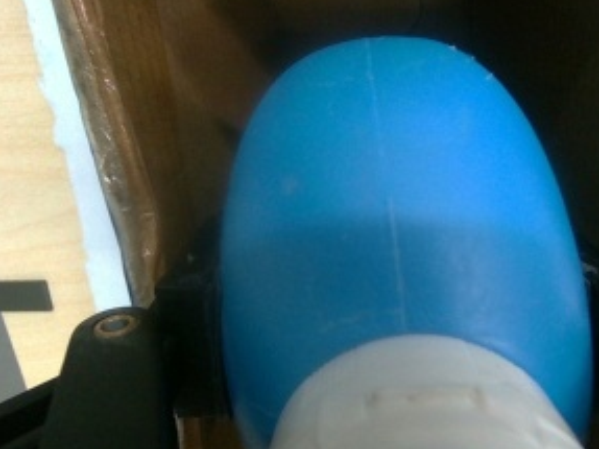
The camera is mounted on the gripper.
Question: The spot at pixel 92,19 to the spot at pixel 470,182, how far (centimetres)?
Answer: Approx. 6 cm

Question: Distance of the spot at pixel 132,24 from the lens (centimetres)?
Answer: Approx. 8 cm

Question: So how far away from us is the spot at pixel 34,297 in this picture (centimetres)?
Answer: Approx. 31 cm

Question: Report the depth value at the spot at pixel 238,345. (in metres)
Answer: Approx. 0.07 m

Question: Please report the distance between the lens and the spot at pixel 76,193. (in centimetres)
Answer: Approx. 27 cm

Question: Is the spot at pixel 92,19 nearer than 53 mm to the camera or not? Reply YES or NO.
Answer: NO

